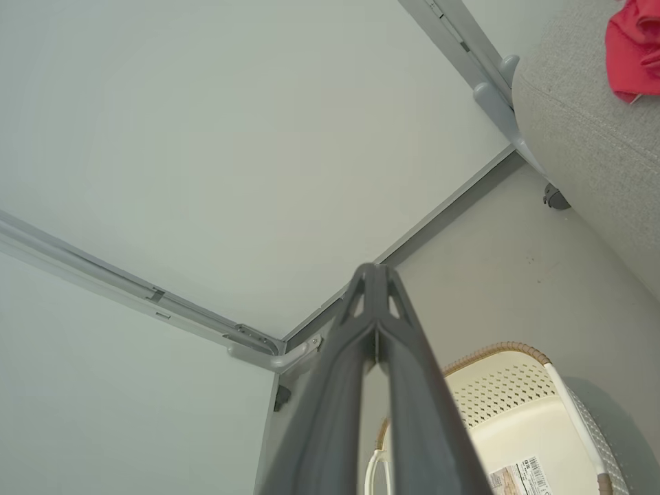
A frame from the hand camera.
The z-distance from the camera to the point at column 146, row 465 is 73.6 cm.
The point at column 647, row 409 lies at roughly 36.9 cm from the camera.
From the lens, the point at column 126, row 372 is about 82.1 cm away.
